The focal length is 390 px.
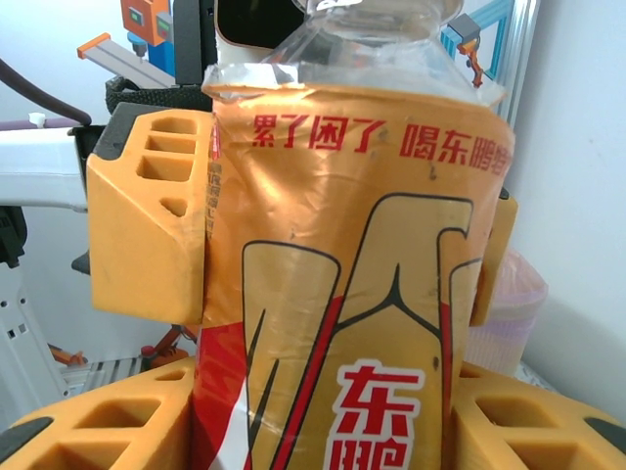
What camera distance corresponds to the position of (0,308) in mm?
357

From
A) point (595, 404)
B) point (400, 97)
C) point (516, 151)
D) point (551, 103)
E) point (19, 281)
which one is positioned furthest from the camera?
point (516, 151)

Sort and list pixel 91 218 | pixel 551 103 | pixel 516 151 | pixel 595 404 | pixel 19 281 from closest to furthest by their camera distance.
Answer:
pixel 91 218, pixel 19 281, pixel 595 404, pixel 551 103, pixel 516 151

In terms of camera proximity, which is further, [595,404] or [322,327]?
[595,404]

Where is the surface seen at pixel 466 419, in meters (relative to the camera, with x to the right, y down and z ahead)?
(0.025, 0.030, 0.063)

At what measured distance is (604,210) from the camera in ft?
2.148

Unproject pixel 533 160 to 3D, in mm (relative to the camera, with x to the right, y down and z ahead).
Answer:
(456, -154, 794)

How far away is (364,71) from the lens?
61mm

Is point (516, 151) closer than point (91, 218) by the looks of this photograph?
No

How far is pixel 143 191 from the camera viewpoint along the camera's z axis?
0.074m

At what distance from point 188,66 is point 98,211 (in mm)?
158

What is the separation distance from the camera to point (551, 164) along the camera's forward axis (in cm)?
75.3

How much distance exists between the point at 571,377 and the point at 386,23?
86.8cm

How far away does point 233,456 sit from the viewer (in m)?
0.062

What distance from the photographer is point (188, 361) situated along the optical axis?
0.086 m

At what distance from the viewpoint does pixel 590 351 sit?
0.689 meters

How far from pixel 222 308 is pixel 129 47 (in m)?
0.664

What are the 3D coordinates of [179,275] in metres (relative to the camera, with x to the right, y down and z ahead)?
(-0.024, 0.007, 0.068)

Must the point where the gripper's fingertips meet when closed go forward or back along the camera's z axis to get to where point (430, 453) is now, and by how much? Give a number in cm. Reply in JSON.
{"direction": "back", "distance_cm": 3.0}

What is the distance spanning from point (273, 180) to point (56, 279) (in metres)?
0.751

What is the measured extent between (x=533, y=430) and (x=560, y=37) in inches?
34.86

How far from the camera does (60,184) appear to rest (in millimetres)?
256

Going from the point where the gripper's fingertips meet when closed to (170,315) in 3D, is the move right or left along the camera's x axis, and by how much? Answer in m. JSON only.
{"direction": "left", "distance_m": 0.027}

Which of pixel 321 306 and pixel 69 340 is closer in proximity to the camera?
pixel 321 306

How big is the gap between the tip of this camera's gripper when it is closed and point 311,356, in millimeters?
38

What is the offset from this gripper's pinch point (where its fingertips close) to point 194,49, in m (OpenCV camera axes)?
(-0.064, -0.132, 0.109)

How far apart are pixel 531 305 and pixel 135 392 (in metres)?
0.424
